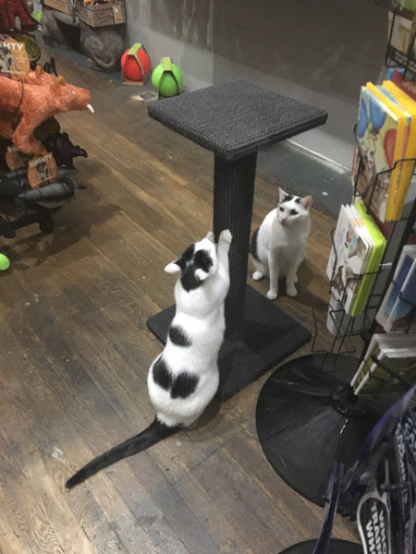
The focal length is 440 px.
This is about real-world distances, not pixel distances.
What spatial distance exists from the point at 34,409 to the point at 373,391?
112cm

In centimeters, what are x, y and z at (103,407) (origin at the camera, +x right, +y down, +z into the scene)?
(-37, 46, 153)

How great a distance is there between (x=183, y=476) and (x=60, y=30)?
4.61 meters

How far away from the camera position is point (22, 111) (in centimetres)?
186

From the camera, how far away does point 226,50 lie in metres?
3.12

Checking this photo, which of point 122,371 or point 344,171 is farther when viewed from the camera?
point 344,171

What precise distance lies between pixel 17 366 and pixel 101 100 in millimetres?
2623

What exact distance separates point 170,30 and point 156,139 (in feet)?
3.83

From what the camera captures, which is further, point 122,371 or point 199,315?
point 122,371

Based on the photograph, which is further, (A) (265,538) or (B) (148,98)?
(B) (148,98)

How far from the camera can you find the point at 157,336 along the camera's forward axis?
68.6 inches

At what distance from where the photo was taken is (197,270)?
4.09 feet

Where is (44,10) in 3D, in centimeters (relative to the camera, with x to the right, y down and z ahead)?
(-165, -270, 444)

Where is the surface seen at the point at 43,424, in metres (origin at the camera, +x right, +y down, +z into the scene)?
(-0.56, 0.50, 1.49)

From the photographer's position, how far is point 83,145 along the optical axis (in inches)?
118

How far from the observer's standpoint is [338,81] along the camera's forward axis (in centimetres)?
247

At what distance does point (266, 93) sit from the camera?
140 centimetres

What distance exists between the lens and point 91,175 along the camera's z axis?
8.87 feet

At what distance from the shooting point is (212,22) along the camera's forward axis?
10.3 ft

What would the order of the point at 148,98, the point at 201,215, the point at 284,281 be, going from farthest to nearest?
the point at 148,98 > the point at 201,215 > the point at 284,281

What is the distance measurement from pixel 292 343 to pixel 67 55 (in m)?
4.05

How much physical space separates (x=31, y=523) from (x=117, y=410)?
410 mm

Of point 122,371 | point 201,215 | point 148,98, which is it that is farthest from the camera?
point 148,98
